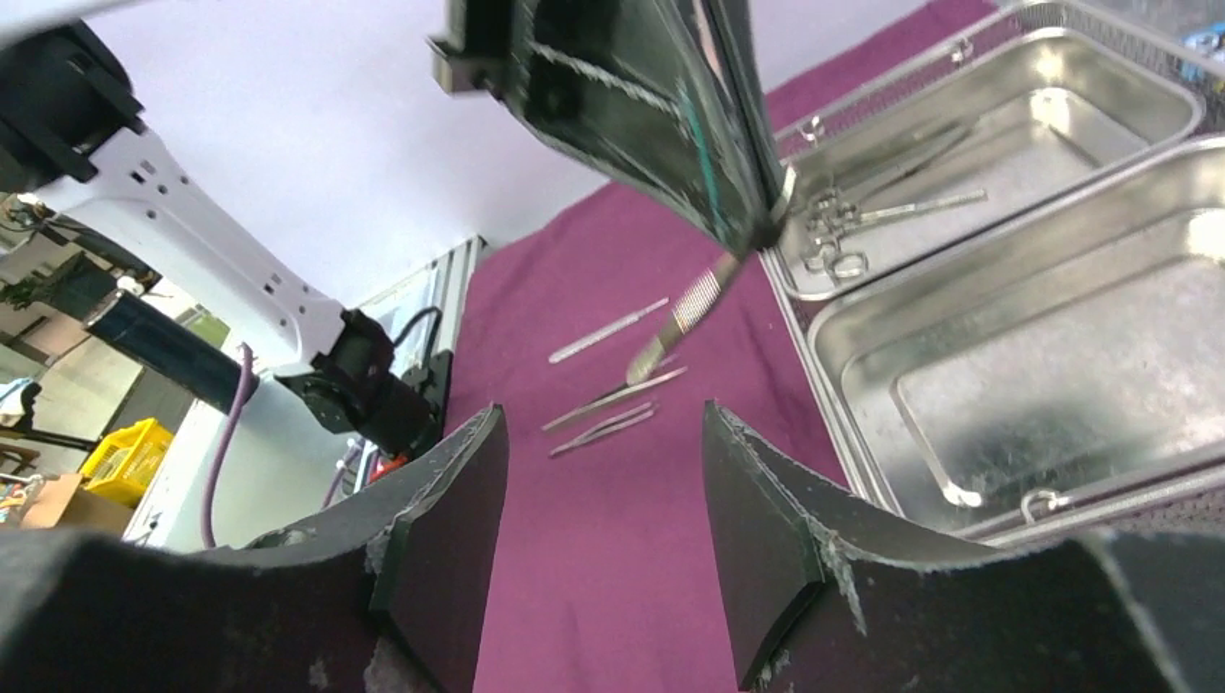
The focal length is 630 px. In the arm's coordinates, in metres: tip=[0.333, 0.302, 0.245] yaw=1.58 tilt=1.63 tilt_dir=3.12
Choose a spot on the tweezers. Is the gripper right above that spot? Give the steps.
Tweezers: at (632, 417)
Going straight down, the gripper lands at: (838, 672)
Gap right in the picture ≈ -0.111 m
Gap up in the picture ≈ 0.197 m
Picture right, in the arm's axes = (cos(yaw), sin(yaw)) = (cos(1.58), sin(1.58)) = (-0.009, 1.000)
Picture up, in the arm's axes = (-sin(yaw), cos(yaw)) = (-1.000, -0.009)
Move = gap right * picture right + gap up * picture up = -0.111 * (-0.009, 1.000) + 0.197 * (-1.000, -0.009) = (-0.196, -0.113) m
New position = tip + move = (0.333, 0.302) + (-0.196, -0.113) = (0.137, 0.189) m
Length of the move = sqrt((-0.196)^2 + (-0.113)^2) = 0.226 m
Lined up (within 0.02 m)? 0.226 >= 0.02, so no
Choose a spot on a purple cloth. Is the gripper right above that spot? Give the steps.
Purple cloth: at (605, 624)
Going straight down, the gripper lands at: (838, 672)
Gap right in the picture ≈ -0.133 m
Gap up in the picture ≈ 0.047 m
Picture right, in the arm's axes = (cos(yaw), sin(yaw)) = (cos(1.58), sin(1.58)) = (-0.009, 1.000)
Picture up, in the arm's axes = (-sin(yaw), cos(yaw)) = (-1.000, -0.009)
Move = gap right * picture right + gap up * picture up = -0.133 * (-0.009, 1.000) + 0.047 * (-1.000, -0.009) = (-0.046, -0.133) m
New position = tip + move = (0.333, 0.302) + (-0.046, -0.133) = (0.287, 0.169) m
Length of the move = sqrt((-0.046)^2 + (-0.133)^2) = 0.141 m
Lined up (within 0.02 m)? 0.141 >= 0.02, so no
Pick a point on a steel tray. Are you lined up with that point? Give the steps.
Steel tray: at (1023, 360)
Going straight down, the gripper lands at: (838, 672)
Gap right in the picture ≈ 0.136 m
Gap up in the picture ≈ 0.139 m
Picture right, in the arm's axes = (cos(yaw), sin(yaw)) = (cos(1.58), sin(1.58)) = (-0.009, 1.000)
Picture up, in the arm's axes = (-sin(yaw), cos(yaw)) = (-1.000, -0.009)
Move = gap right * picture right + gap up * picture up = 0.136 * (-0.009, 1.000) + 0.139 * (-1.000, -0.009) = (-0.140, 0.135) m
New position = tip + move = (0.333, 0.302) + (-0.140, 0.135) = (0.193, 0.437) m
Length of the move = sqrt((-0.140)^2 + 0.135^2) = 0.194 m
Lined up (within 0.02 m)? 0.194 >= 0.02, so no
